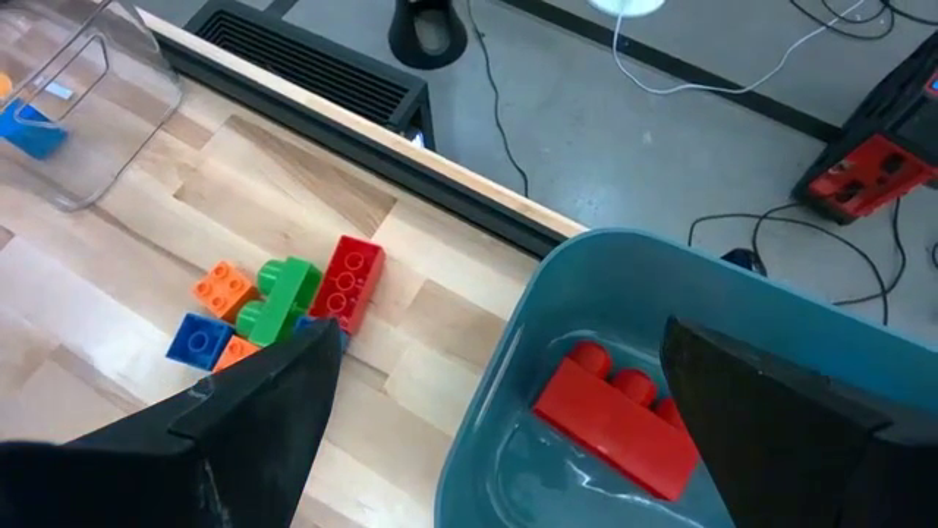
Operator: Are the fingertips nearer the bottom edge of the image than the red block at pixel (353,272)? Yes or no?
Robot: Yes.
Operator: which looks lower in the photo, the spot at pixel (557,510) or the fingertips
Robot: In the photo, the spot at pixel (557,510) appears lower than the fingertips.
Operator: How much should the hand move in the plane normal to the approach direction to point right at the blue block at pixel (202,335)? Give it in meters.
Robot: Aligning the claw with the blue block at pixel (202,335) in the tool frame takes 0.191 m left and 0.106 m down.
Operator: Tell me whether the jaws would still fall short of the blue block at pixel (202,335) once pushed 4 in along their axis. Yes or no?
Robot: yes
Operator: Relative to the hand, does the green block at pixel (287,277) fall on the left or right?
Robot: Left, that's it.
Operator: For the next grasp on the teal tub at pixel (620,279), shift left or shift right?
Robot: Right for the teal tub at pixel (620,279).
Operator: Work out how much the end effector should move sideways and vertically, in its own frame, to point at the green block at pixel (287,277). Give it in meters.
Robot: Move the gripper 0.133 m left and 0.070 m down.
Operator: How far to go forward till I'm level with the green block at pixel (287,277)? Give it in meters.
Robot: 0.204 m.
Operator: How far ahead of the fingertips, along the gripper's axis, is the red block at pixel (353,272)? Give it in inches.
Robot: Approximately 8.7 in.
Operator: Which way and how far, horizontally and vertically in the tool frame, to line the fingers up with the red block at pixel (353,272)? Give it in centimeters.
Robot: The in-plane displacement from the gripper axis to the red block at pixel (353,272) amounts to 9.2 cm left and 7.2 cm down.
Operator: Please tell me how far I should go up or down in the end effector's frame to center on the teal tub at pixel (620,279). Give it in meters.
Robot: In the tool frame, the vertical correction needed to align with the teal tub at pixel (620,279) is 0.049 m down.
